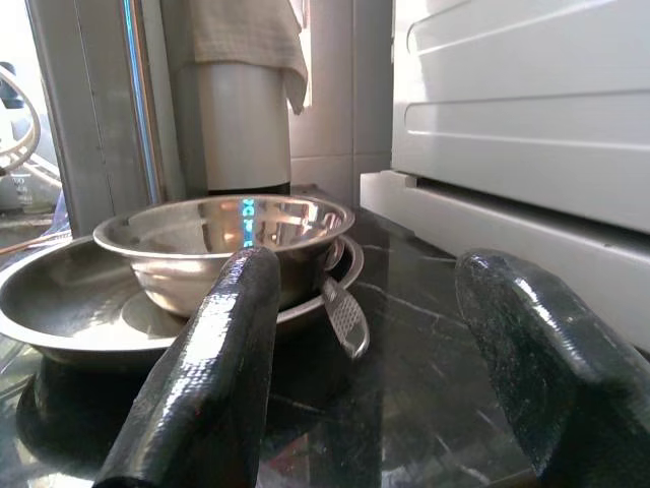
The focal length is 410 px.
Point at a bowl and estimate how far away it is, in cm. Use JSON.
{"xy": [179, 273], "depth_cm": 19.3}
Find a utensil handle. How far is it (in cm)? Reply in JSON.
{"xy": [193, 386], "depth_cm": 5.7}
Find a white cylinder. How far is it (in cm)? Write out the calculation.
Position in the image: (245, 117)
Edge pixels: (240, 63), (249, 187)
Size in the image = √((249 − 240)² + (187 − 63)²) = 124 px
Real size ≈ 13.8 cm
Distance from the camera = focal length × real size ÷ size in the image = 410 × 13.8 ÷ 124 = 45.6 cm
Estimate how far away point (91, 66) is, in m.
0.32
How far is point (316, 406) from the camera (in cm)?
16.8
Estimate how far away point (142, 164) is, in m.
0.34
